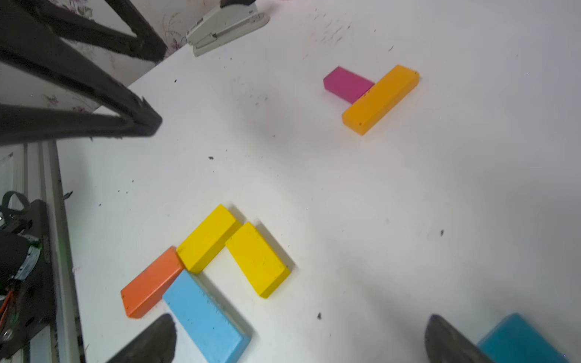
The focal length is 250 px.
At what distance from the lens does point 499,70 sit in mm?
261

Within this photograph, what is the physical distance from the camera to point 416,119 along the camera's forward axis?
0.259 metres

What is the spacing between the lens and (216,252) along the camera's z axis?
0.244 metres

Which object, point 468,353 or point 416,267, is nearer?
point 468,353

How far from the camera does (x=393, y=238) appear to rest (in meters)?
0.205

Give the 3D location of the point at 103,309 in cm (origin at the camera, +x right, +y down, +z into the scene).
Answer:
(-18.9, 12.1, 25.3)

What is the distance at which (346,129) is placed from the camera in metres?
0.279

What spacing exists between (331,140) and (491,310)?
18.9cm

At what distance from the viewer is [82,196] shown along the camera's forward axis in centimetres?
35.6

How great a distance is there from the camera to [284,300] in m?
0.205

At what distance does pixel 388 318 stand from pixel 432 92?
0.221 metres

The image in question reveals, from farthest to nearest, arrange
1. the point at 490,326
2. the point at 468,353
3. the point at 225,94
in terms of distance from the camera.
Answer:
the point at 225,94 > the point at 490,326 > the point at 468,353

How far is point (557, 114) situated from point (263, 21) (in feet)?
1.409

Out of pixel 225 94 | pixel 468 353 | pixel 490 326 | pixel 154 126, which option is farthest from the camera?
pixel 225 94

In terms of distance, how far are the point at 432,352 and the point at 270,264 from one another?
0.139m

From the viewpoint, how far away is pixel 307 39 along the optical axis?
1.293 feet

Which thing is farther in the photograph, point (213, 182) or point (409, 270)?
point (213, 182)

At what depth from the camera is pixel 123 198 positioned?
32.9cm

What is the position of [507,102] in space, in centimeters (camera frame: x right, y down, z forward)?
(20.9, -7.1, 23.8)

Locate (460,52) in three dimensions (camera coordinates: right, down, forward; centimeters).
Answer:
(19.7, -13.8, 28.8)

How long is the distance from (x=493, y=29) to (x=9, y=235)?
1.979ft

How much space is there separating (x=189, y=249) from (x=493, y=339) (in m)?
0.242

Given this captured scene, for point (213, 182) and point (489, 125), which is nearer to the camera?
point (489, 125)
